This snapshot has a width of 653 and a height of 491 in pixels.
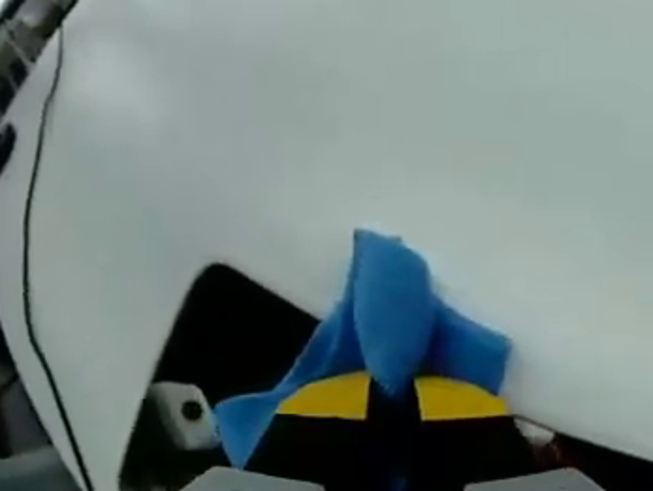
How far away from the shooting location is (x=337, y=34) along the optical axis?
19.3 centimetres

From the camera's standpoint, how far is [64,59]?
37.5 cm

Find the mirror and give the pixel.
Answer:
(232, 330)

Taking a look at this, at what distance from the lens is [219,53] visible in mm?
229

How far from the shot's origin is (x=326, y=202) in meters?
0.168

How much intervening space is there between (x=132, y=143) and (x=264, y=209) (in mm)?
131

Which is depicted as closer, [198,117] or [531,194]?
[531,194]

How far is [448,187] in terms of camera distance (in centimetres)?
14.8

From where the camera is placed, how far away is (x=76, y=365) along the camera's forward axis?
21.4 centimetres

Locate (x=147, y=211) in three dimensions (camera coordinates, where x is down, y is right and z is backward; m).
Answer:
(-0.017, -0.104, -0.214)

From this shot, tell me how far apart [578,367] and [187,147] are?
21.8cm

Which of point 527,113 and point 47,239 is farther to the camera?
point 47,239

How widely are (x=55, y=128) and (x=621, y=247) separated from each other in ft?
1.456

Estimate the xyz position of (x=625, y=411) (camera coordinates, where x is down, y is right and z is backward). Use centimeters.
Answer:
(6.2, 10.0, -10.0)

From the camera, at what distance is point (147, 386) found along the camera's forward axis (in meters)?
0.182

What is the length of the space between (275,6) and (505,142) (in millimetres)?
175

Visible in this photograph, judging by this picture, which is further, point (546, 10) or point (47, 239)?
point (47, 239)

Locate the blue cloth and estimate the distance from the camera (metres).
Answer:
(392,311), 0.112 metres

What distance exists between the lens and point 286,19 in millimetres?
213
